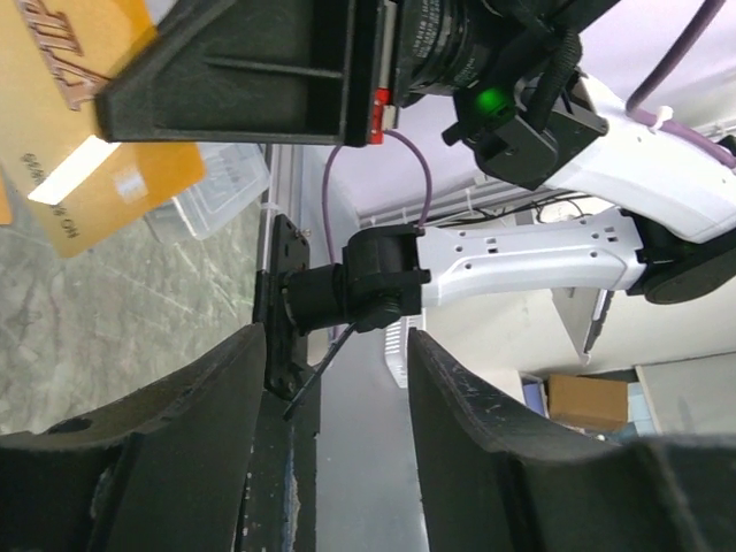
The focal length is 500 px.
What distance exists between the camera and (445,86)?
25.1 cm

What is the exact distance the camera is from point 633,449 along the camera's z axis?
0.03 m

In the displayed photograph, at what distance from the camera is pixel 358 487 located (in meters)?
0.59

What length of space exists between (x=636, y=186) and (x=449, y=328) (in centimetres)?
157.9

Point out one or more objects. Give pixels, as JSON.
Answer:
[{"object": "clear plastic box", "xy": [220, 190]}]

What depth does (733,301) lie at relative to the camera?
6.408 ft

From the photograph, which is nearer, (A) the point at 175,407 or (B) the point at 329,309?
(A) the point at 175,407

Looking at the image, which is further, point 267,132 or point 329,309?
point 329,309

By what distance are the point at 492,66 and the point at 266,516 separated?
0.37 m

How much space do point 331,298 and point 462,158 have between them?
37.0cm

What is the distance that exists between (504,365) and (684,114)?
1663 millimetres

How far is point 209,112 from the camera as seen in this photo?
15.1cm

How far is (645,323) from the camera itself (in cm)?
210.1

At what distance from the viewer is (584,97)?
0.30 metres

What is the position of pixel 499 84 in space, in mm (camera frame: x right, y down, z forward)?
(69, -101, 264)

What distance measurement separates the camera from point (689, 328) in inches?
85.17

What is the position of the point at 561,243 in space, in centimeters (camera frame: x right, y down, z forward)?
(17.1, -2.9, 44.3)

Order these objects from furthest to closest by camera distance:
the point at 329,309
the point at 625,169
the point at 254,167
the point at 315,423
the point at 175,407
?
the point at 315,423 → the point at 329,309 → the point at 254,167 → the point at 625,169 → the point at 175,407
